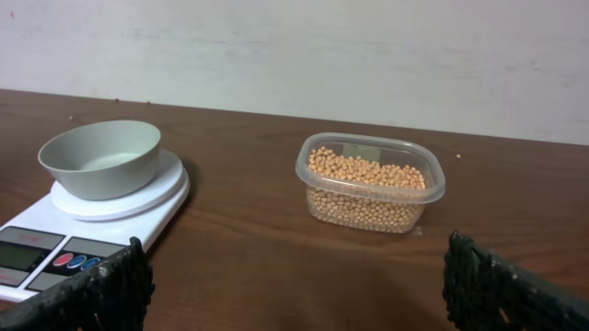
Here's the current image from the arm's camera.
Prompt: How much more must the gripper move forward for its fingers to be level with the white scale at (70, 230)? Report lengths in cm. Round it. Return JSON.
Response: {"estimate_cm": 17}

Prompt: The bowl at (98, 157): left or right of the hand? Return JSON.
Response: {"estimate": "left"}

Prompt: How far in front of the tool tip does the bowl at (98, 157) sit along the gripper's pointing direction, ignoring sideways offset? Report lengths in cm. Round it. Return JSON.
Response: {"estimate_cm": 27}

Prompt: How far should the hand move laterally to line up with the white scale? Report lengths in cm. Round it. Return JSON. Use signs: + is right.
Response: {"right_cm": -22}

